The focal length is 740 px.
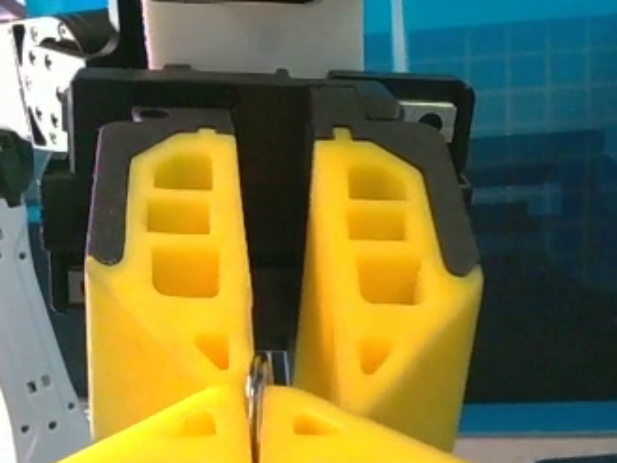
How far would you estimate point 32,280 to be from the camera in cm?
49.5

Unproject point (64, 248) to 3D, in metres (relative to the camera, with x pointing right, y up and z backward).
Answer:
(-0.056, -0.004, -0.167)

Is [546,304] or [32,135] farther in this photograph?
[546,304]

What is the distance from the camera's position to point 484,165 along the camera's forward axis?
2.476 feet

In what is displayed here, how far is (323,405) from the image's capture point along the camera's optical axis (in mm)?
86

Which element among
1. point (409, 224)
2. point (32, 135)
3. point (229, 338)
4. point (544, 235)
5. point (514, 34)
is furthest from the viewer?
point (544, 235)

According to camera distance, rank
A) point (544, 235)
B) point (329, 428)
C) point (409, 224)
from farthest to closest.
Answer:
point (544, 235), point (409, 224), point (329, 428)

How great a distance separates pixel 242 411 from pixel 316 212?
54 millimetres

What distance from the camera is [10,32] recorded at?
32.1cm

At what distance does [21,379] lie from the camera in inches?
19.13

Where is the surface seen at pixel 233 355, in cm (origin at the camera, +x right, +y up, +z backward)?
(-1.1, -1.7, -10.5)

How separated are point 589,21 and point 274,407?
0.708 metres

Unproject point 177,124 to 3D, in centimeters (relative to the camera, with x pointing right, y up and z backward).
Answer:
(-2.7, 2.2, -14.6)

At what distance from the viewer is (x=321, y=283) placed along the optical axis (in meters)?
0.124

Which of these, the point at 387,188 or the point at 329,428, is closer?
the point at 329,428

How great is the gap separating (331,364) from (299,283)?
65 mm

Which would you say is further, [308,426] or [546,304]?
[546,304]

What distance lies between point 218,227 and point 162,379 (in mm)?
29

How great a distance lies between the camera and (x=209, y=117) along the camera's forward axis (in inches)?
5.92

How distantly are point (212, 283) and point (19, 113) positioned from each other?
255 millimetres

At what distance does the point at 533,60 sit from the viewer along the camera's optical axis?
28.22 inches

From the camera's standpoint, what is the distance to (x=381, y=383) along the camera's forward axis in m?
0.104

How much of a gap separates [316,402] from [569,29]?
0.699 metres
